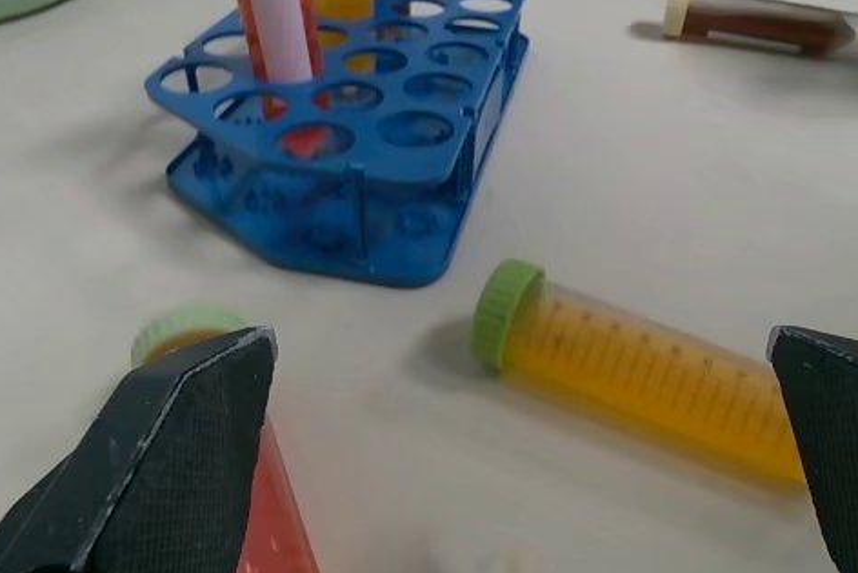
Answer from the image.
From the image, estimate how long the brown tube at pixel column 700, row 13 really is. 11.2 centimetres
